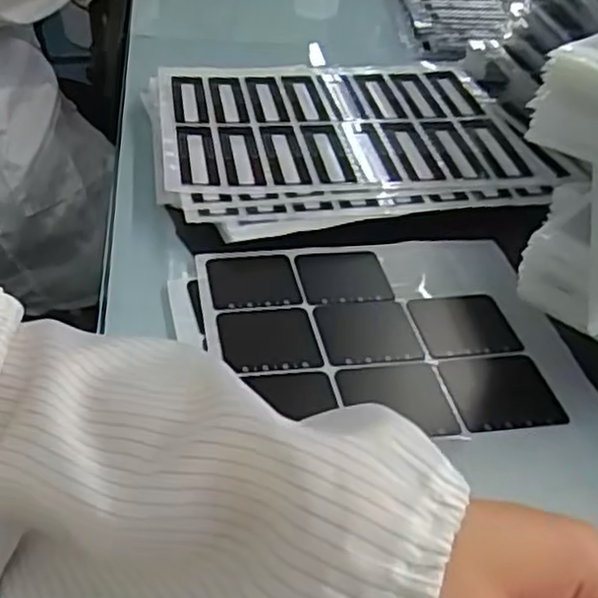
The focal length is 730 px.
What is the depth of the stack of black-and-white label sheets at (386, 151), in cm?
58.3
